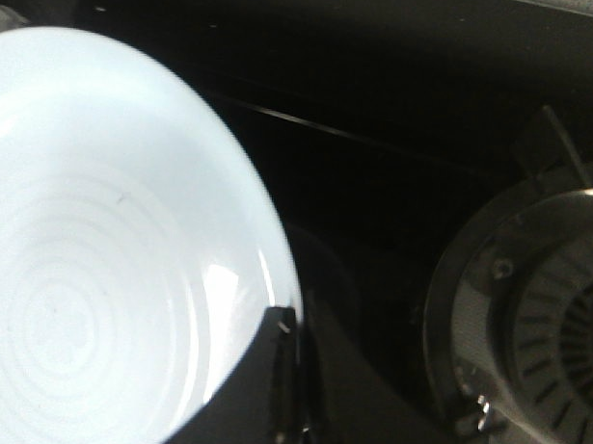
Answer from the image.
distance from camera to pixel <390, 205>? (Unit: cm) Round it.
25
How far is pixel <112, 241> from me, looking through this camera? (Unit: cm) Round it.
15
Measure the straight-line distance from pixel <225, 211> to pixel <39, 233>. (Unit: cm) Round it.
6
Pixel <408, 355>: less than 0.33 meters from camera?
Yep.
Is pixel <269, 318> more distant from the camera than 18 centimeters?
Nope.
